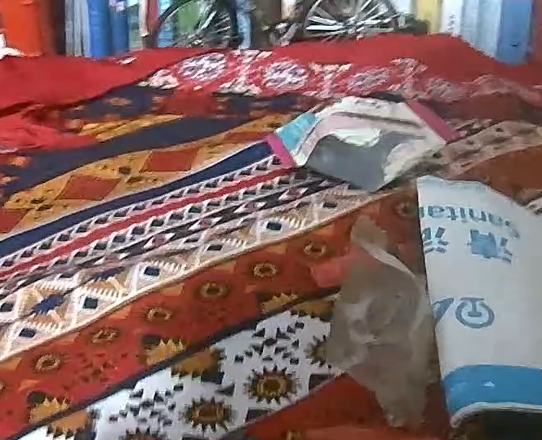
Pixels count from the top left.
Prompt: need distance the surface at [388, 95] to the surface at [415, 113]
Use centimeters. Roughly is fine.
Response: Approximately 7 cm.

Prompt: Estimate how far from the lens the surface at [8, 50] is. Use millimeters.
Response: Approximately 391 mm.

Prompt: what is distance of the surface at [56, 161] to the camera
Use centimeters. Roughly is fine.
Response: Approximately 31 cm.

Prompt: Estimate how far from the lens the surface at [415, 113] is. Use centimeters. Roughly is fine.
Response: Approximately 30 cm.

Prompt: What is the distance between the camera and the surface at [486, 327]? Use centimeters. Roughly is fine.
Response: Approximately 17 cm.

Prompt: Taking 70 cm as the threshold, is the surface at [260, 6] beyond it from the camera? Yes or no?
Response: No.

